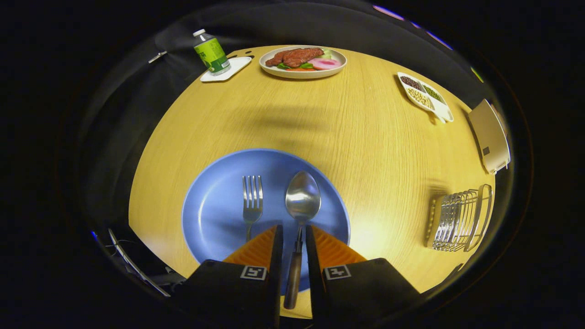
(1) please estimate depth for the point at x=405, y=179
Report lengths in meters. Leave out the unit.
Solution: 0.17
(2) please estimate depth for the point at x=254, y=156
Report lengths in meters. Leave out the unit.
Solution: 0.18
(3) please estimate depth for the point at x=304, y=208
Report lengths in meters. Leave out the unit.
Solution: 0.16
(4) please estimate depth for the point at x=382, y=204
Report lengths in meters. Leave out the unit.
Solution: 0.16
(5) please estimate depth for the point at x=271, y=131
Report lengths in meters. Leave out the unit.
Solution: 0.21
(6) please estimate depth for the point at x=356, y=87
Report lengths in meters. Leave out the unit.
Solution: 0.24
